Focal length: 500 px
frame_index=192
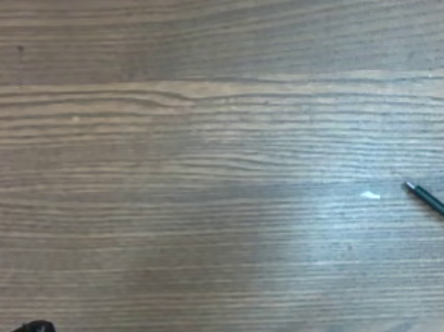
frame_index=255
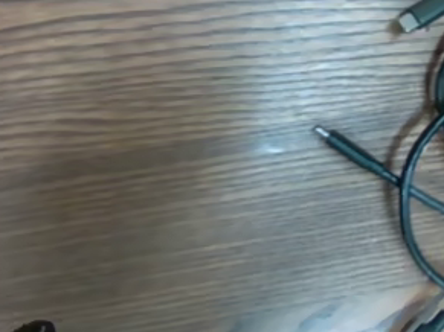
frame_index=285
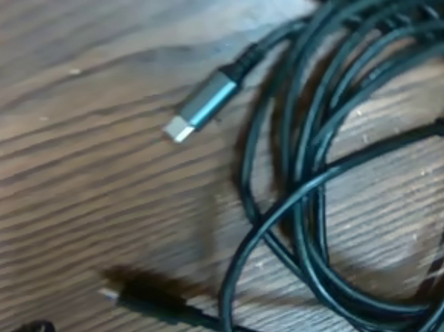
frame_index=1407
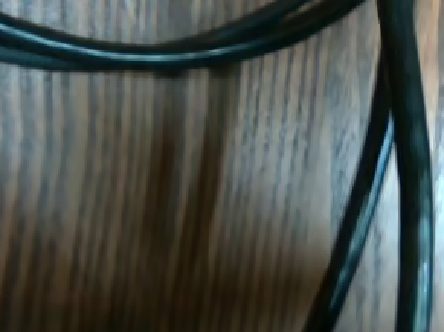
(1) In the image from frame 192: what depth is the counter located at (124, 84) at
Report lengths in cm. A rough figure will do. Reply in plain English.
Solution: Roughly 34 centimetres from the viewpoint.
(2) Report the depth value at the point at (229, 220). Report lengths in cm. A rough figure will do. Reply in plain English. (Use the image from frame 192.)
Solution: Depth: 32 centimetres.
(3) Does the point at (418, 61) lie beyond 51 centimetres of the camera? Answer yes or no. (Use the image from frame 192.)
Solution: No
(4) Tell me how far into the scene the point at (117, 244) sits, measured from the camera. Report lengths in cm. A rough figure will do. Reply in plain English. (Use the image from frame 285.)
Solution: The depth is 19 centimetres.
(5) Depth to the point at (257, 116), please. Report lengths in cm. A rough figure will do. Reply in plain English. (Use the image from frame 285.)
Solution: Somewhere near 18 centimetres.
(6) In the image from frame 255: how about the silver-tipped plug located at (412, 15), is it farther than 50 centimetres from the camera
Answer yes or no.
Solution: No
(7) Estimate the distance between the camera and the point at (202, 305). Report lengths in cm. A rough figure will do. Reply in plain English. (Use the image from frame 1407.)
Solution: About 11 centimetres.
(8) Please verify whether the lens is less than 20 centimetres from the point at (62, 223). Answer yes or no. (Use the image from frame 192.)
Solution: No
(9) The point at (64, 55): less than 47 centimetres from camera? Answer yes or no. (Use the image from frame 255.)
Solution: Yes
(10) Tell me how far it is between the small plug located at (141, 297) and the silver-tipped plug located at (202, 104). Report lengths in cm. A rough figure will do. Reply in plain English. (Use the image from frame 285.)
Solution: ~7 centimetres
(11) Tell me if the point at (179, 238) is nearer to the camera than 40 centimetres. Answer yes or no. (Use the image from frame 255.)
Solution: Yes
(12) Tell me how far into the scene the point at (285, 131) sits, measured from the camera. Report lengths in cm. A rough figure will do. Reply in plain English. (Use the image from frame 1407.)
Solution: The depth is 11 centimetres.
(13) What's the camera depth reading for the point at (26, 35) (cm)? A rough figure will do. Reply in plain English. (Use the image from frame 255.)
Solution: Looks like 23 centimetres.
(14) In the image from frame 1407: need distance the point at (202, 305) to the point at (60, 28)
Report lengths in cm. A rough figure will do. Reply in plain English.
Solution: Roughly 6 centimetres.
